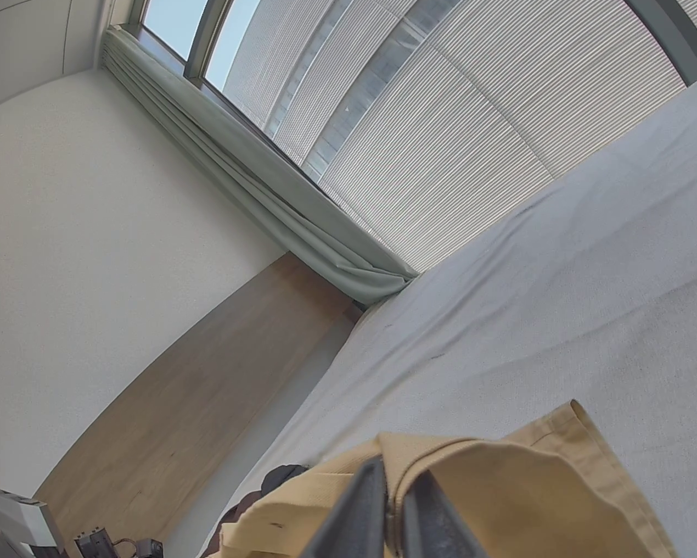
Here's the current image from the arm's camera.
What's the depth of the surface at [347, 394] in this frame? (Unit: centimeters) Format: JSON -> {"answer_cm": 66.9}
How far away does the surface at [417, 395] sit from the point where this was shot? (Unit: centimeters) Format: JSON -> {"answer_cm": 41.9}
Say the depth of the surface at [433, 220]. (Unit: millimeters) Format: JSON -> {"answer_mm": 1093}
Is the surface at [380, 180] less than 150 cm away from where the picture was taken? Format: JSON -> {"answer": true}
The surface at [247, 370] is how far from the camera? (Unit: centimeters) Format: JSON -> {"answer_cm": 99.6}
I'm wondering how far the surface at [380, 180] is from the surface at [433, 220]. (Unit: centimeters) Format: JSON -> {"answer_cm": 26.5}
